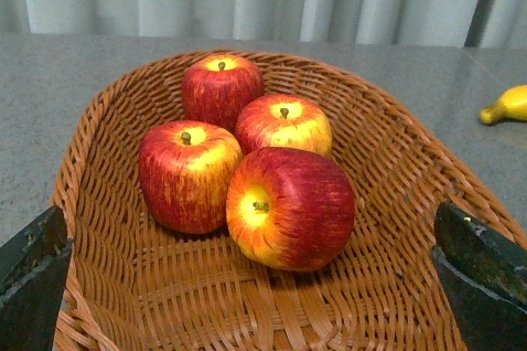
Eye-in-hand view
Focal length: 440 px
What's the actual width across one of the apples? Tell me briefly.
That'd be about 7.0 cm.
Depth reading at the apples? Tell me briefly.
I'd estimate 22.0 cm.
